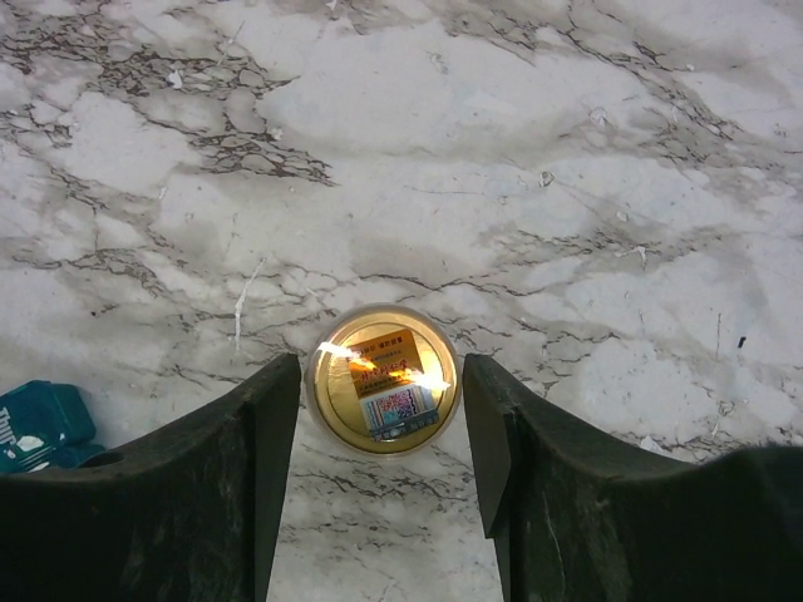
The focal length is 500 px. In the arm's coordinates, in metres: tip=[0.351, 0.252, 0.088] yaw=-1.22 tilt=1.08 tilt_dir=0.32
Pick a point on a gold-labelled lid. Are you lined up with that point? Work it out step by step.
Gold-labelled lid: pixel (383, 375)
Spot straight below the gripper: (381, 363)
Offset right in the picture ≈ 0.001 m
Offset up in the picture ≈ -0.004 m
Picture right, in the arm's axes = (cos(yaw), sin(yaw)) = (cos(-1.22), sin(-1.22)) = (0.344, -0.939)
Picture up, in the arm's axes = (-sin(yaw), cos(yaw)) = (0.939, 0.344)
Move = offset right · picture right + offset up · picture up = 0.001 · (0.344, -0.939) + (-0.004) · (0.939, 0.344) = (-0.003, -0.002) m
New position = tip + move = (0.351, 0.252) + (-0.003, -0.002) = (0.348, 0.250) m
Distance to move = √((-0.003)² + (-0.002)²) = 0.004 m
Lined up (within 0.02 m)? 0.004 < 0.02, so yes
